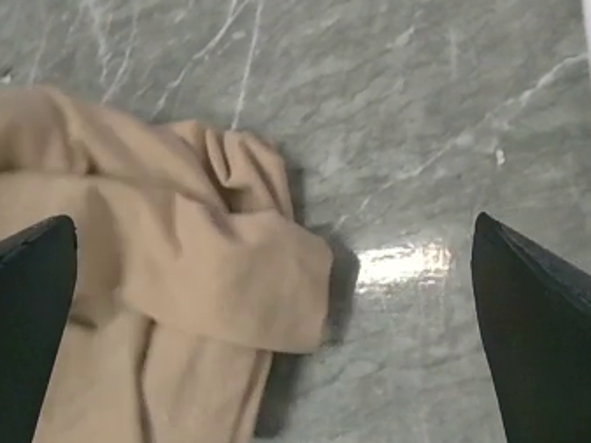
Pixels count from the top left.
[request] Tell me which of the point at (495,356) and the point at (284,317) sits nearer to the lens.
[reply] the point at (495,356)
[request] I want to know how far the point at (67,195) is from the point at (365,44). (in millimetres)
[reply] about 177 millimetres
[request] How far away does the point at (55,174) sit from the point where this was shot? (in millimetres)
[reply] about 368 millimetres
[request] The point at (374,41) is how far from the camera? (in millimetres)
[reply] about 367 millimetres
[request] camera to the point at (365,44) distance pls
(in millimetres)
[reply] about 369 millimetres
